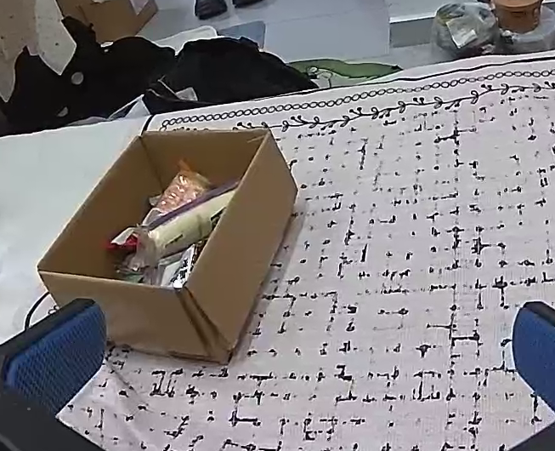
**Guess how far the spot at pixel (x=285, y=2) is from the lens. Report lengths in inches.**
approx. 81.3 in

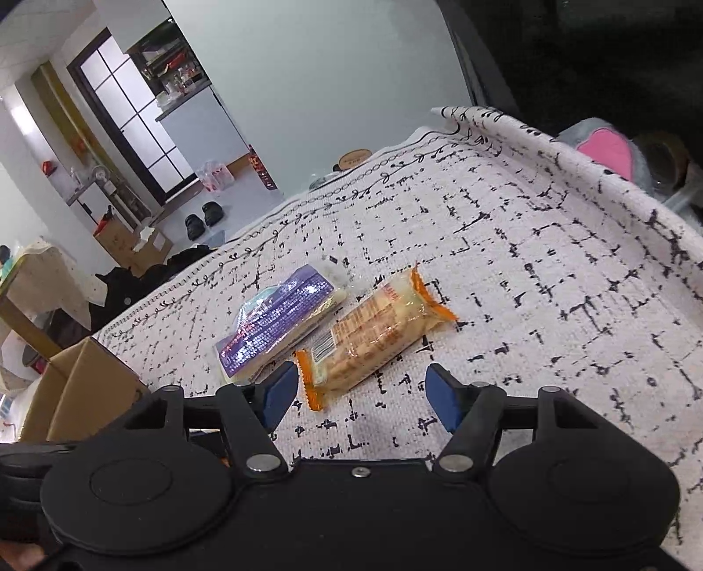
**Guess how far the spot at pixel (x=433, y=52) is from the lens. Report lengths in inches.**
approx. 40.1 in

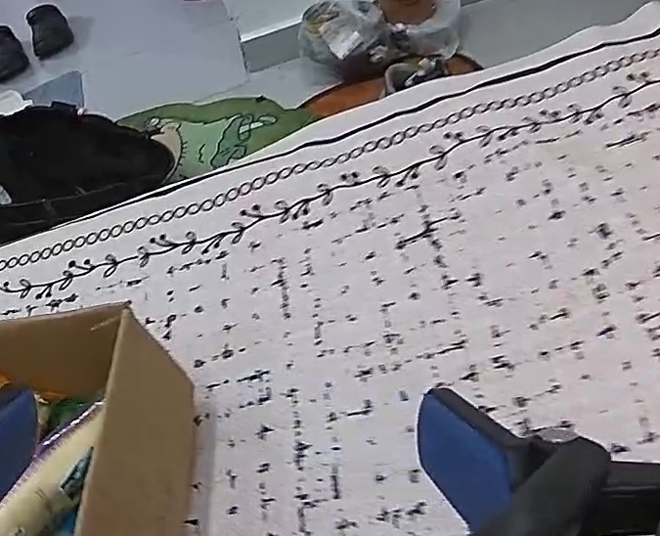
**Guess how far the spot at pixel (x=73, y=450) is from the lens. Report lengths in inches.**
approx. 13.4 in

